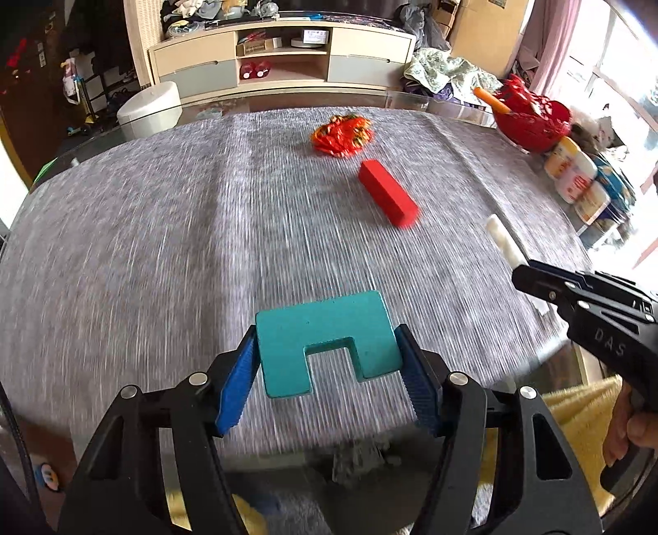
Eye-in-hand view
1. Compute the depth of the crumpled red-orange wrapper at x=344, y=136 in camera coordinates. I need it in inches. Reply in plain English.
From the viewpoint of this photo, the crumpled red-orange wrapper at x=344, y=136 is 9.9 inches away.
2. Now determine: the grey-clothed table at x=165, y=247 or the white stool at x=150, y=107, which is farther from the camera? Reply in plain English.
Between the white stool at x=150, y=107 and the grey-clothed table at x=165, y=247, the one that lies farther from the camera is the white stool.
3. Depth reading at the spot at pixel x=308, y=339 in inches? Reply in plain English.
The camera is separated from the spot at pixel x=308, y=339 by 4.0 inches.
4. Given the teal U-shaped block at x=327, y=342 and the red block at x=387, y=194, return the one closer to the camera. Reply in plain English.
Comparing the teal U-shaped block at x=327, y=342 with the red block at x=387, y=194, the nearer to the camera is the teal U-shaped block.
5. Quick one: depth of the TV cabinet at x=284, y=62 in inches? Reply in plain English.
The distance from the camera to the TV cabinet at x=284, y=62 is 47.3 inches.
